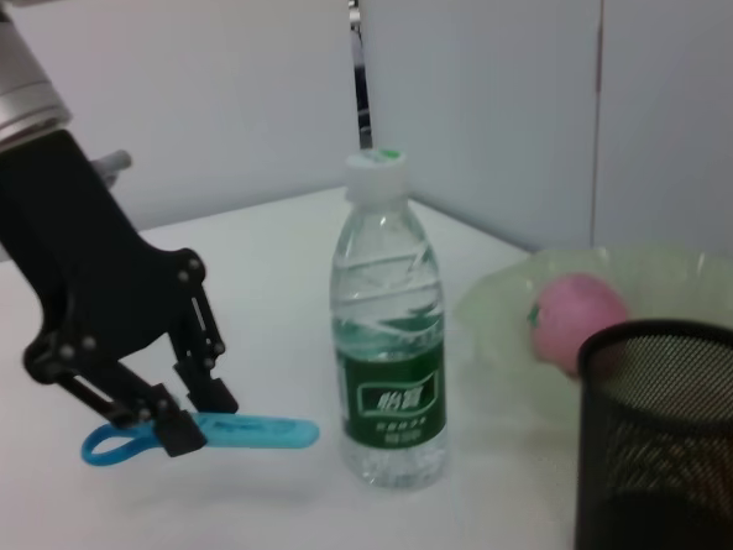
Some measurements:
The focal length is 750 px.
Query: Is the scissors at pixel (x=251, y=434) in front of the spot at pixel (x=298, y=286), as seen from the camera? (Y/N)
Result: Y
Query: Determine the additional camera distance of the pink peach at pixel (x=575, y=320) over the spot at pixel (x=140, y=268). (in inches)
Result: 6.0 in
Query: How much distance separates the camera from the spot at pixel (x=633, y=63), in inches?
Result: 21.0 in
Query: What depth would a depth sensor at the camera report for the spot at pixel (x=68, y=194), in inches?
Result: 11.9 in
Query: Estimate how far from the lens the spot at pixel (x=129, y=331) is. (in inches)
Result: 12.4 in
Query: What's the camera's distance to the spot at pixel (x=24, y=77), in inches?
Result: 11.7 in
